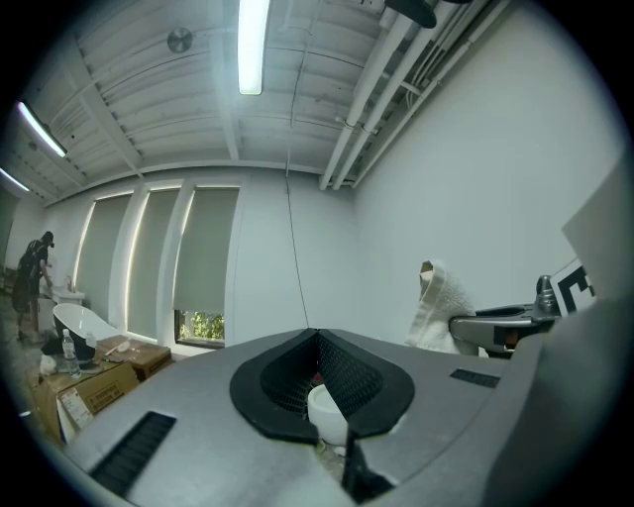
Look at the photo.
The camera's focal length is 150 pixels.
Input: What's the length of the vector from the point at (284,131) to the cloth at (442,306)? A rough figure will do.
Output: 2.1 m.
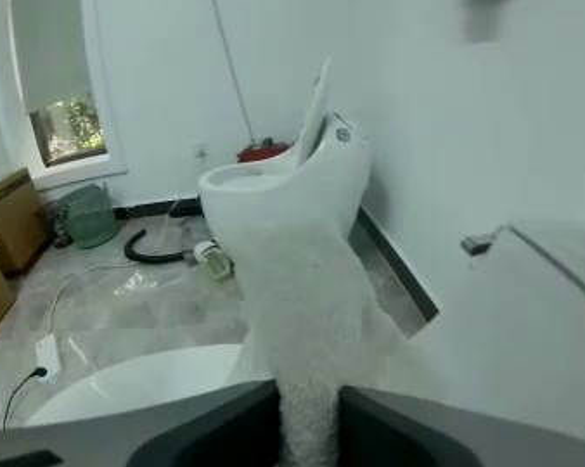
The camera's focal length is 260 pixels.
Input: What's the length of the vector from the point at (203,163) to the cloth at (310,338)? A rough figure will do.
Output: 1.7 m.
